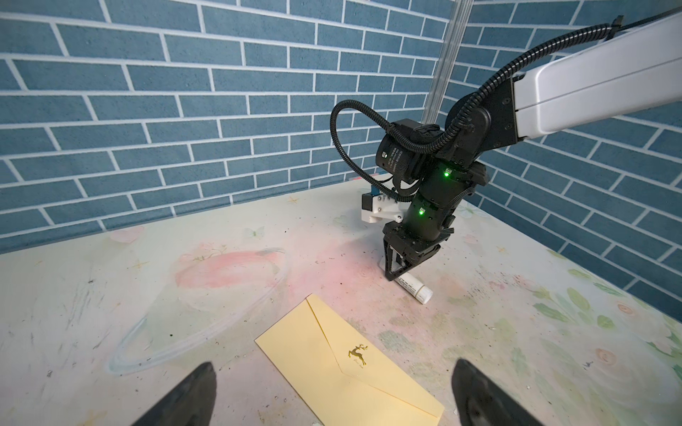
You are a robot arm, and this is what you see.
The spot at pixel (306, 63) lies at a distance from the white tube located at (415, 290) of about 49.0 centimeters.
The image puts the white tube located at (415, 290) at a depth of 40.3 centimeters.
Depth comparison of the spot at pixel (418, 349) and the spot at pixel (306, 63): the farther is the spot at pixel (306, 63).
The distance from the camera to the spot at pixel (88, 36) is 34.9 centimeters.
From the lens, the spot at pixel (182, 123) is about 46.0 centimeters away.
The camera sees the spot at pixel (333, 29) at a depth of 51.1 centimeters.
